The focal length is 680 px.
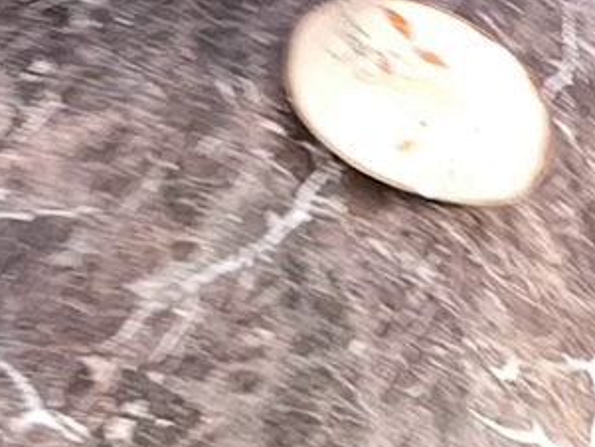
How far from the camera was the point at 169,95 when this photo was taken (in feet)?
1.456

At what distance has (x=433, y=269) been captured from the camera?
16.30 inches

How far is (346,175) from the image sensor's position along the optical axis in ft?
1.445

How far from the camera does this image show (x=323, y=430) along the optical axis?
342mm

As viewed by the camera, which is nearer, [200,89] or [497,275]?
[497,275]

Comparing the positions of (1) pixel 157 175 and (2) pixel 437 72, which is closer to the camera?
(1) pixel 157 175

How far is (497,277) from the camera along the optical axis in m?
0.421

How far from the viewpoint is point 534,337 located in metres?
0.403

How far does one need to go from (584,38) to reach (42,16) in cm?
48.9

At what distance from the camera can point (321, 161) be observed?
44.1cm

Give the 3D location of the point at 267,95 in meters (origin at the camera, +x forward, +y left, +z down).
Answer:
(0.463, 0.020, -0.088)

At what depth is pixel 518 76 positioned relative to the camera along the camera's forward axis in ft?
1.645

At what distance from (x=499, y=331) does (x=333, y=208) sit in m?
0.128

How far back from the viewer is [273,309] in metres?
0.375

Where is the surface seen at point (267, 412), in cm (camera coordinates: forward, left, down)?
(34.2, 1.4, 9.7)

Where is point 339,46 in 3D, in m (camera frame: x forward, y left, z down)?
(0.491, -0.032, -0.130)

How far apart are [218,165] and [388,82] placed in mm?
148

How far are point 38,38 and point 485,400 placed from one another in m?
0.382

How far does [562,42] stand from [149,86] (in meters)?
0.386

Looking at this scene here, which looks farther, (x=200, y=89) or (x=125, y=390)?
(x=200, y=89)

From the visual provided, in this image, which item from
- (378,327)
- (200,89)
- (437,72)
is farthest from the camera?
(437,72)

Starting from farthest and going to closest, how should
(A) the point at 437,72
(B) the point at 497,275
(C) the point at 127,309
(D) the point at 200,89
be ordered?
(A) the point at 437,72, (D) the point at 200,89, (B) the point at 497,275, (C) the point at 127,309

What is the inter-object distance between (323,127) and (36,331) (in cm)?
21.7
